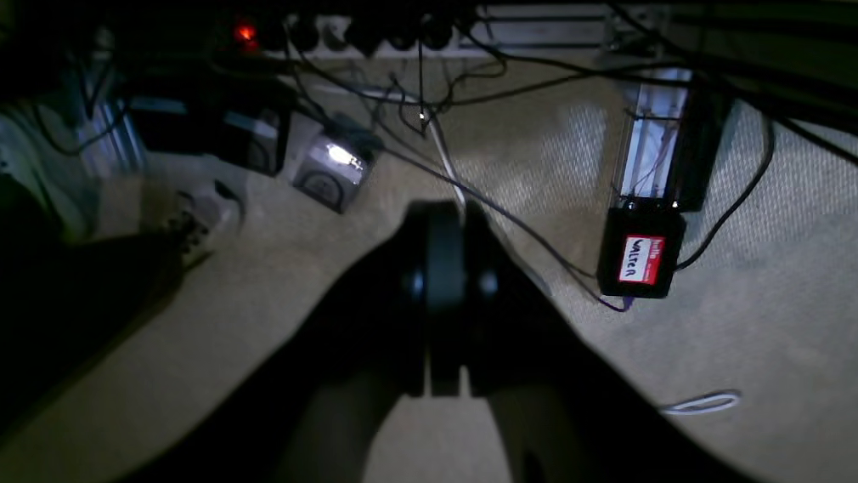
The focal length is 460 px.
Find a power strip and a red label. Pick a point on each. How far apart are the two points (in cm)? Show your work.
Power strip: pixel (397, 32), depth: about 54.2 cm
Red label: pixel (640, 257), depth: about 63.9 cm
Gap in the image plane: about 42.1 cm
Depth gap = 63.9 - 54.2 = 9.7 cm
Total distance = sqrt(gap in the image plane^2 + depth gap^2) = sqrt(42.1^2 + 9.7^2) = 43.2 cm
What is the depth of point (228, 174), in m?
0.765
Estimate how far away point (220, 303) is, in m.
0.893
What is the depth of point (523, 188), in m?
0.716
